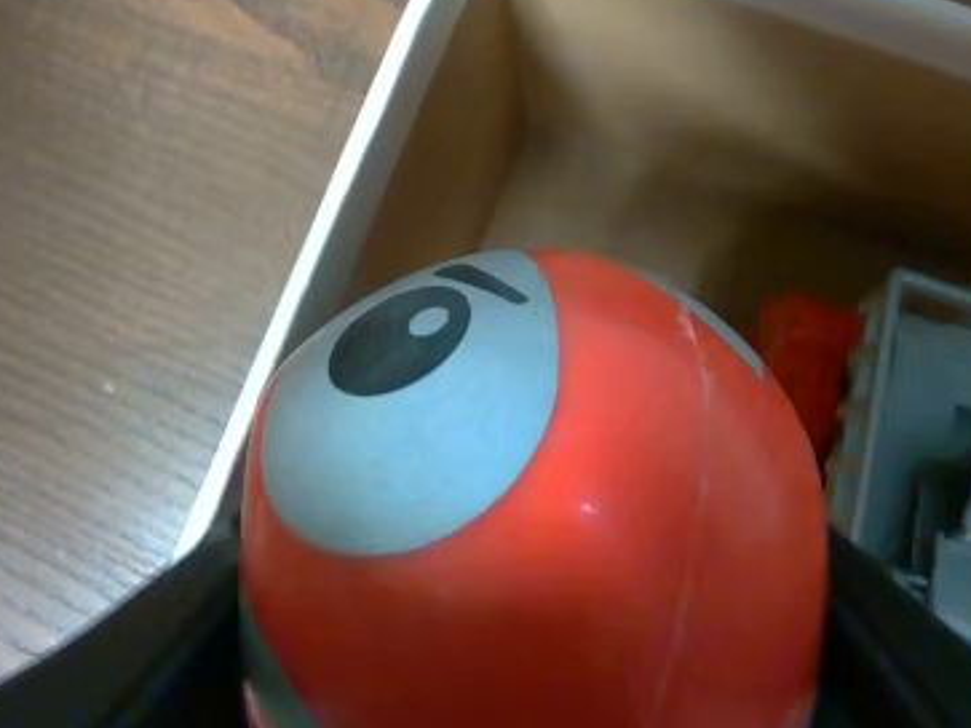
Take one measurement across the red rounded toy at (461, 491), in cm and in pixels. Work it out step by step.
Actual size ≈ 4.9 cm
Edge pixels: (247, 491), (819, 491)
Apparent size = 819 − 247 = 572 px
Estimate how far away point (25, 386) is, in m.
0.19
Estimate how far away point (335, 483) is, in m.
0.07
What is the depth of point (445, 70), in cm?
10.8
